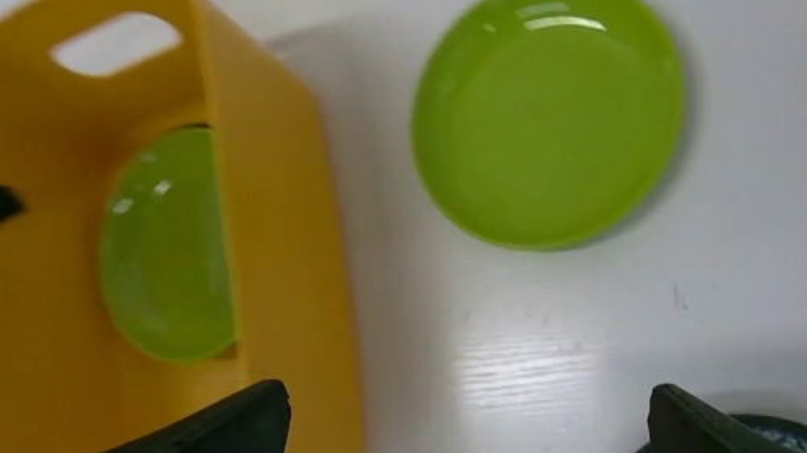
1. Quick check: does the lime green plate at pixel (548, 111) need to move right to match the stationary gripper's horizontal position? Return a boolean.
false
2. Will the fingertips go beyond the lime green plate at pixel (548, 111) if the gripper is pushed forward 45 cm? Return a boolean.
true
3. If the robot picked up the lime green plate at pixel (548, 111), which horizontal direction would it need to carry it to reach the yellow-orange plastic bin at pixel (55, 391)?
left
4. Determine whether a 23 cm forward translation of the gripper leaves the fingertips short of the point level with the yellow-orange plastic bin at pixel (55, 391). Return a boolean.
false
